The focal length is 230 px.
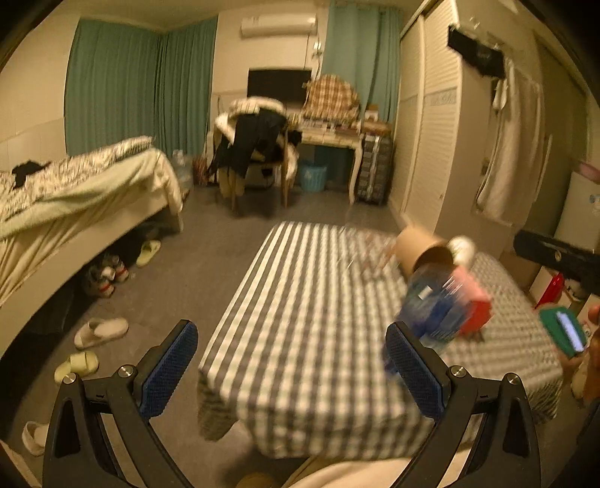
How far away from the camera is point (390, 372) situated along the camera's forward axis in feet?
0.68

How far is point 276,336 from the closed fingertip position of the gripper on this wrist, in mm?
133

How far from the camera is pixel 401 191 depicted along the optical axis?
188.4cm

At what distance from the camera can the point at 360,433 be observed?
0.17 meters

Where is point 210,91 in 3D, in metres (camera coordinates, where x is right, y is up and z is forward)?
(-1.056, 2.147, 2.292)

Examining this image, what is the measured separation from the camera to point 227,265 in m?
1.22

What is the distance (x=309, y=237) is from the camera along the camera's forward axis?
461mm

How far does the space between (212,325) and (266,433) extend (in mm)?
762

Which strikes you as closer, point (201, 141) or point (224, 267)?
point (224, 267)

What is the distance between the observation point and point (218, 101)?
234.8cm

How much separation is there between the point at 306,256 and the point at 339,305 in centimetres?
12.4

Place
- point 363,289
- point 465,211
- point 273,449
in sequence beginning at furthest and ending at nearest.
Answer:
point 465,211
point 363,289
point 273,449

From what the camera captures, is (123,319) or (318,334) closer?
(318,334)

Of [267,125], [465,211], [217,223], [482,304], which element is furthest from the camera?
[217,223]

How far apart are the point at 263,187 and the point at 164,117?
207.8 cm

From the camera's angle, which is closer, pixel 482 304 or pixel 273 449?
pixel 273 449

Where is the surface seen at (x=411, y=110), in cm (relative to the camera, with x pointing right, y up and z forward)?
(107.0, 130.3, 154.3)

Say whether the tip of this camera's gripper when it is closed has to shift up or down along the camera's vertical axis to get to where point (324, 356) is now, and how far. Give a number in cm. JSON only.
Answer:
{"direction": "down", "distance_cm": 7.2}

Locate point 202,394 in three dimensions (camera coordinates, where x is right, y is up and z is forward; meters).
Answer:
(-0.109, -0.167, 0.230)

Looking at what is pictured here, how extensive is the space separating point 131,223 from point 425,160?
194.8cm

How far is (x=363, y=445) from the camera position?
0.540 ft

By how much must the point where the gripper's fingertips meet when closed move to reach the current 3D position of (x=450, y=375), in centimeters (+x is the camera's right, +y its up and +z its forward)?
(5.8, -0.9, -6.9)

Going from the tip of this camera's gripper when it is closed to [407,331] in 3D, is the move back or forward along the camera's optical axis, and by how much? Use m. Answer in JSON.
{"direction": "back", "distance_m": 0.036}

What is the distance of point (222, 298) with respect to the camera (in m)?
1.01

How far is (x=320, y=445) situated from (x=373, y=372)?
0.310ft

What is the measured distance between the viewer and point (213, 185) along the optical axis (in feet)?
8.18

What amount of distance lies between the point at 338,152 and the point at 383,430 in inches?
99.99
